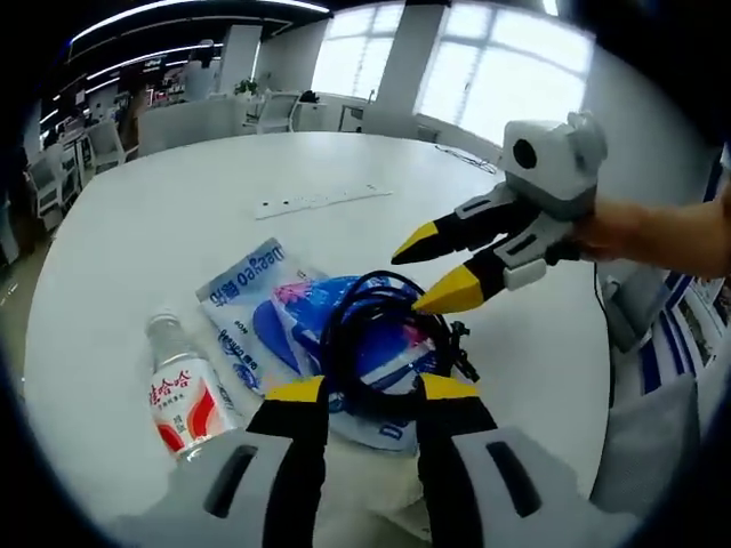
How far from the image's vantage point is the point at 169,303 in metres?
0.174

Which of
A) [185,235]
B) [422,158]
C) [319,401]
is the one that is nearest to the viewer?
[319,401]

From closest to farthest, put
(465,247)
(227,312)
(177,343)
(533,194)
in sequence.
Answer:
1. (177,343)
2. (533,194)
3. (227,312)
4. (465,247)

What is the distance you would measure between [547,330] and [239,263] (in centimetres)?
40.5

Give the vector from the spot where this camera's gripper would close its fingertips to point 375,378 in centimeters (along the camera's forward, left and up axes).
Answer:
(4.0, -0.5, -2.8)

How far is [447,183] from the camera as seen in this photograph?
69.2 cm

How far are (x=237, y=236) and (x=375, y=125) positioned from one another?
4.905 ft

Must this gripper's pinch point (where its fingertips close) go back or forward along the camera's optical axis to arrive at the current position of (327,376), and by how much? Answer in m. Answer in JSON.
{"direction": "forward", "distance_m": 0.025}

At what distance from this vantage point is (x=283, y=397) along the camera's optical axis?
0.276 ft

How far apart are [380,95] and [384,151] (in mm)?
2575

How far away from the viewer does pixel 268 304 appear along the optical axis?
7.66 inches

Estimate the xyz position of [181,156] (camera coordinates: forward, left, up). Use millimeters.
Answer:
(457, 537, 323)

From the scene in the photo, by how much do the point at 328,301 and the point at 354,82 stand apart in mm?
3921

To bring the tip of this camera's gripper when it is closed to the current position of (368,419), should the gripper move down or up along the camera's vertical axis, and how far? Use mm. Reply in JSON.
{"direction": "down", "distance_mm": 52}

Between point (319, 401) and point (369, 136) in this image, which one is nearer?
point (319, 401)

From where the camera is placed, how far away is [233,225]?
287 mm

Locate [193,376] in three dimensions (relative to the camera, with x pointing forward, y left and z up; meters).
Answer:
(0.097, 0.099, -0.058)

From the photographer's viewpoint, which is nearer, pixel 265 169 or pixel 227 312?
pixel 227 312

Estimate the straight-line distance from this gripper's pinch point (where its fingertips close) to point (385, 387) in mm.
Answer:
55

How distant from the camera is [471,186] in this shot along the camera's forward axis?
756 millimetres

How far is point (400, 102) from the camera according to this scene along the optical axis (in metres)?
2.442

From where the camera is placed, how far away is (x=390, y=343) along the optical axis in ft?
0.611

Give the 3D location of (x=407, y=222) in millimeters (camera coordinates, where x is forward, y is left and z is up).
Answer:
(405, -60, 86)

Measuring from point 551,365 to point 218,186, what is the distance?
602 mm

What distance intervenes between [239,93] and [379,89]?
6.242ft

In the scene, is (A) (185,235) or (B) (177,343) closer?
(B) (177,343)

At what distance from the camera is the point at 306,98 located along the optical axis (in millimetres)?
2634
